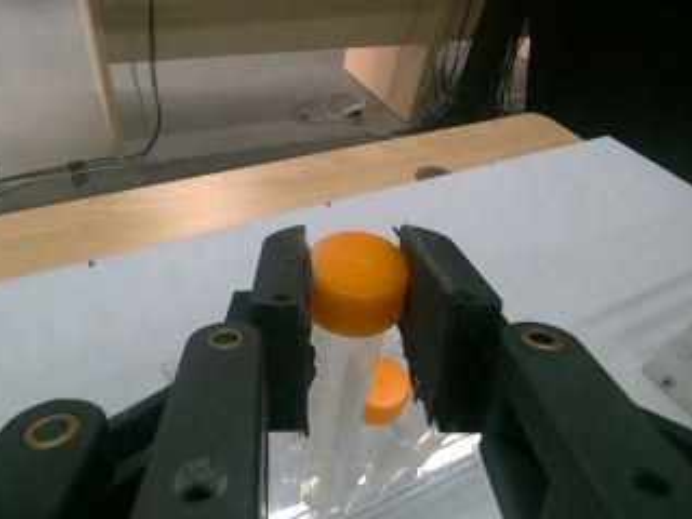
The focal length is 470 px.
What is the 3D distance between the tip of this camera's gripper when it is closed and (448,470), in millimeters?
201

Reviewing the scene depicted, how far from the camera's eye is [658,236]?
46.6 cm

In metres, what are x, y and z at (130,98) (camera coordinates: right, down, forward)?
(-0.848, -0.635, 1.776)

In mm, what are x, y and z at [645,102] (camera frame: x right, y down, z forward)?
(683, -360, 1136)

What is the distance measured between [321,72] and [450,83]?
0.710 metres

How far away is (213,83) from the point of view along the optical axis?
6.644ft

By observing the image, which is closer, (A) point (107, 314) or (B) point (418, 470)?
(B) point (418, 470)

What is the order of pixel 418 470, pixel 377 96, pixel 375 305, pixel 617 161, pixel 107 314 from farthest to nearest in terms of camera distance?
1. pixel 377 96
2. pixel 617 161
3. pixel 107 314
4. pixel 418 470
5. pixel 375 305

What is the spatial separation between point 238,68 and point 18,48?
1.007m

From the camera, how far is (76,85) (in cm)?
183.6

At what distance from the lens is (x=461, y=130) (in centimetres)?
59.9

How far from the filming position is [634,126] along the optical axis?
1.173 meters

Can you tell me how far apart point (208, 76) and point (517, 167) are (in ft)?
6.195

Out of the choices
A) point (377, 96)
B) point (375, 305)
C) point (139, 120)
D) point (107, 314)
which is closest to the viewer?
point (375, 305)

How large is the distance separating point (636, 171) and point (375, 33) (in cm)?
128.8

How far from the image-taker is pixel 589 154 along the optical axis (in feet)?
1.844

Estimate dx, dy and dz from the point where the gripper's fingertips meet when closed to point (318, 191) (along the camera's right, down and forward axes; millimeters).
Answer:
(-27, -69, 350)

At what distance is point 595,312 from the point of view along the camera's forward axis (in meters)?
0.377

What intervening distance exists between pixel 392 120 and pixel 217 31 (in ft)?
2.895

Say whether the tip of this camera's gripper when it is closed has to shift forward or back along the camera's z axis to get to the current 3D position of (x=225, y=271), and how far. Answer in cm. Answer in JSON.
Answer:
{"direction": "forward", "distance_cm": 23.0}

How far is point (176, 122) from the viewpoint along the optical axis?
1.743 meters

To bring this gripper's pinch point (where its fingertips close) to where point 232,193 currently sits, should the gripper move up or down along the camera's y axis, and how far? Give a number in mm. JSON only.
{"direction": "up", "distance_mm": 65}

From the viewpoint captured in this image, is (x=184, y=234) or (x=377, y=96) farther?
(x=377, y=96)

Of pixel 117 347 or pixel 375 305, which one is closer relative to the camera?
pixel 375 305

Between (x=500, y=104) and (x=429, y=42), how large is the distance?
1.224ft

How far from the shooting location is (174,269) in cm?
33.6

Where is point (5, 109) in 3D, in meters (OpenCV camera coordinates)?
(-1.276, -0.564, 1.641)
